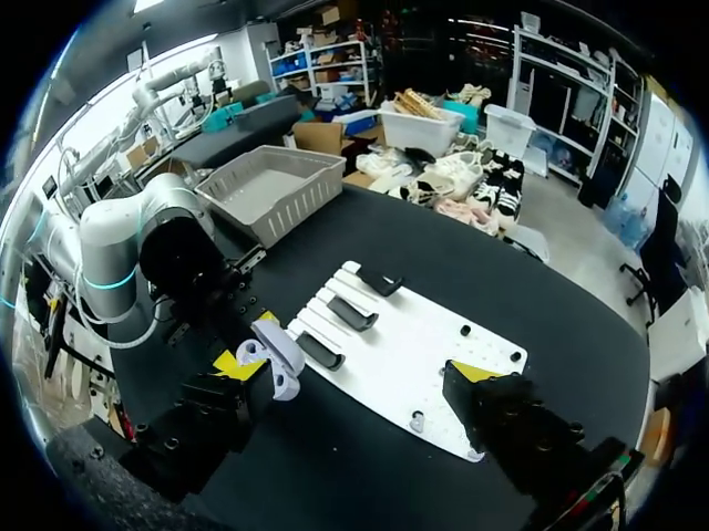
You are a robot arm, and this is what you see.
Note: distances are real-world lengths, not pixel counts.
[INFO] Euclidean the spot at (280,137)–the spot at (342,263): 1262 mm.
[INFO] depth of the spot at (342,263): 369 mm.
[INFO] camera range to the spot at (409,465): 192 mm.
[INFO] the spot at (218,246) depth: 430 mm.
